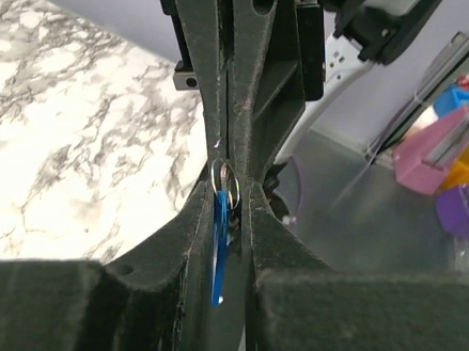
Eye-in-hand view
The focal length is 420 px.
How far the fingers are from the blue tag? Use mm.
8

